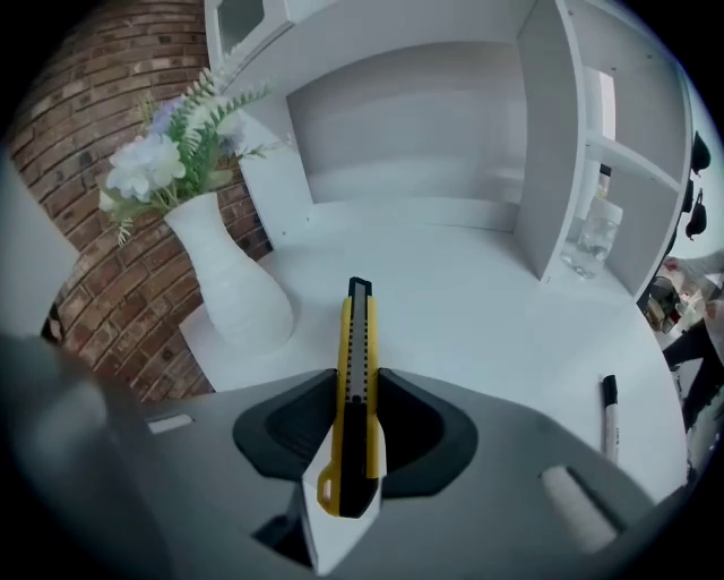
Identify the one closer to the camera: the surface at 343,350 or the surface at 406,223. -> surface at 343,350
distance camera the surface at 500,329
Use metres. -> 0.180
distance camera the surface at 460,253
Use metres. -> 0.326
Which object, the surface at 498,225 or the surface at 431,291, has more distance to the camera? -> surface at 498,225
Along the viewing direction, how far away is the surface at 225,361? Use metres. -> 0.213
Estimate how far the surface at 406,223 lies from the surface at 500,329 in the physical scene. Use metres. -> 0.403
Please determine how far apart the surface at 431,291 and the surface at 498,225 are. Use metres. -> 0.339
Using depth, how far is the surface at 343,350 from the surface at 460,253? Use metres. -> 0.331
